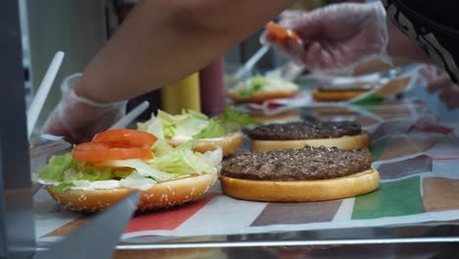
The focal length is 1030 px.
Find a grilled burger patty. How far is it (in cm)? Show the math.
Position in the image: (297, 163)
Endpoints: (223, 167), (370, 161)
Size in pixels = √((370 - 223)² + (167 - 161)²) = 147 px
True size ≈ 11.4 cm
Distance from the camera = focal length × true size / size in pixels = 1030 × 11.4 / 147 = 79.9 cm
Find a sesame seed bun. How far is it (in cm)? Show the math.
Position in the image: (146, 196)
Endpoints: (58, 202), (215, 181)
Size in pixels = √((215 - 58)² + (202 - 181)²) = 158 px
True size ≈ 11.5 cm
Distance from the camera = focal length × true size / size in pixels = 1030 × 11.5 / 158 = 75.0 cm
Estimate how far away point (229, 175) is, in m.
0.813
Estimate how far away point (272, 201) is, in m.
0.770
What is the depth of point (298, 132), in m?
0.980
